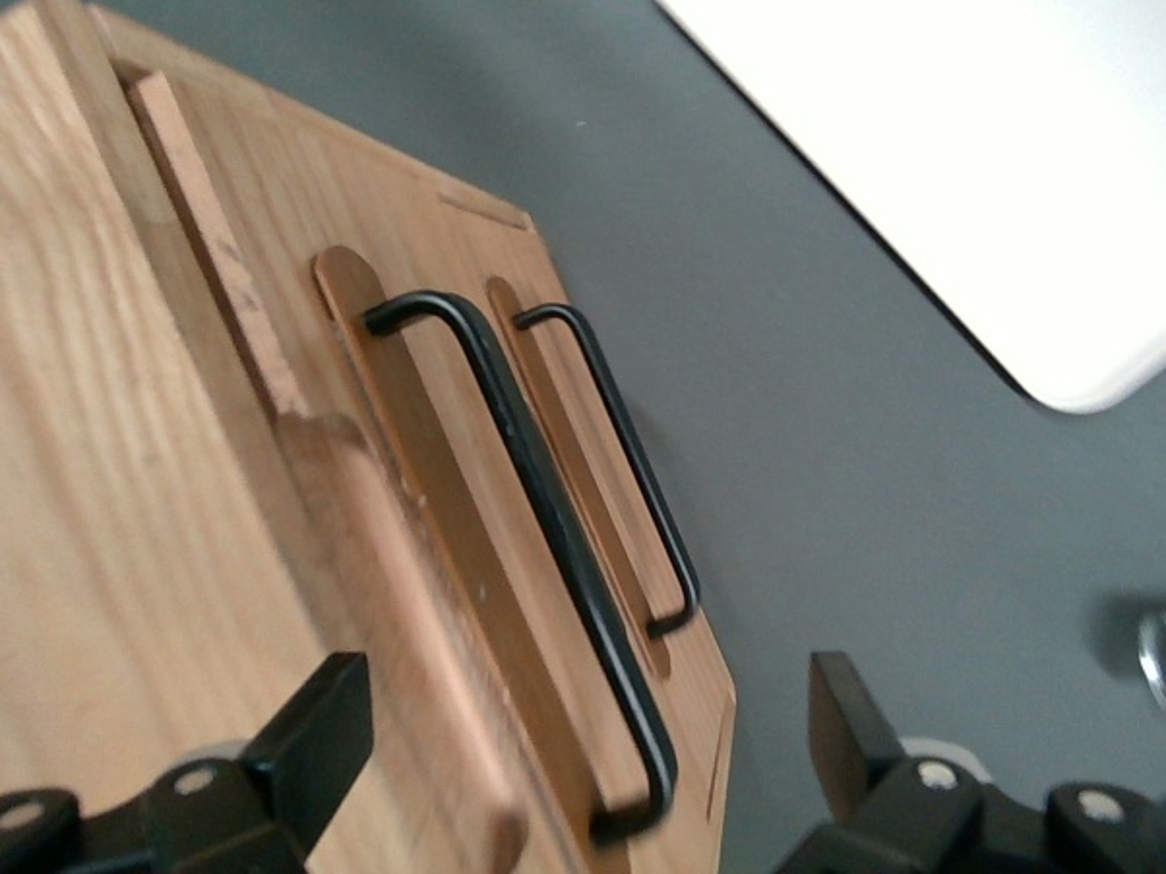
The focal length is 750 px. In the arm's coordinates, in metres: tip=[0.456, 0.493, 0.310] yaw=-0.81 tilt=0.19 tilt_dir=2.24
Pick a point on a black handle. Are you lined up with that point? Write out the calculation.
Black handle: pixel (454, 311)
Going straight down, the gripper lands at: (623, 595)
Gap right in the picture ≈ -0.043 m
Gap up in the picture ≈ 0.075 m
Picture right, in the arm's axes = (cos(yaw), sin(yaw)) = (cos(-0.81), sin(-0.81)) = (0.689, -0.724)
Picture up, in the arm's axes = (-sin(yaw), cos(yaw)) = (0.724, 0.689)
Move = gap right × picture right + gap up × picture up = -0.043 × (0.689, -0.724) + 0.075 × (0.724, 0.689) = (0.025, 0.083) m
Target = tip + move = (0.456, 0.493) + (0.025, 0.083) = (0.481, 0.576) m
Length of the move = √(0.025² + 0.083²) = 0.087 m
Lined up (within 0.02 m)? 0.087 ≥ 0.02, so no
